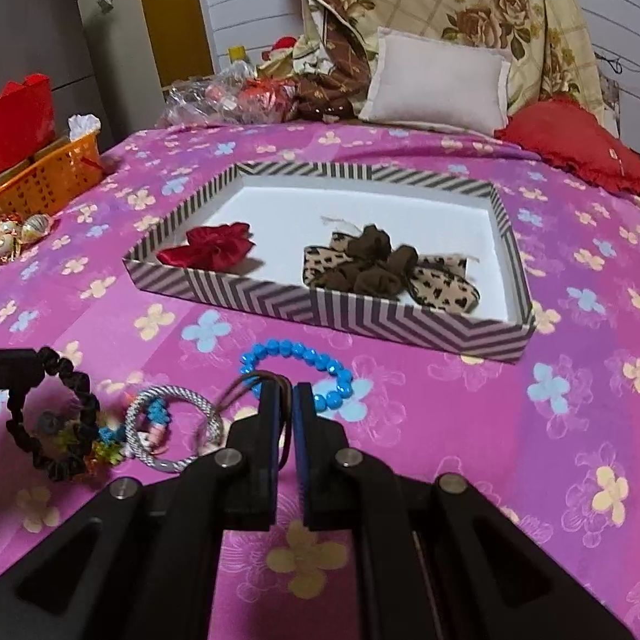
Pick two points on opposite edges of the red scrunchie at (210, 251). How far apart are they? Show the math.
Physical size ≈ 8.5 cm
Edge pixels: (155, 255), (253, 244)
Size in pixels = √((253 - 155)² + (255 - 244)²) = 99 px
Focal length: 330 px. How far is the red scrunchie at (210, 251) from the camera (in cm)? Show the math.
Distance = focal length · physical size / size in pixels = 330 · 8.5 / 99 = 28.3 cm
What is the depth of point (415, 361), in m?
0.200
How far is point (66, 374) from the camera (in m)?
0.153
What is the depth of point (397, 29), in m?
0.722
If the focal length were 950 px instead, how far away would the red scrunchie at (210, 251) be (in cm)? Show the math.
Distance = focal length · physical size / size in pixels = 950 · 8.5 / 99 = 81.6 cm
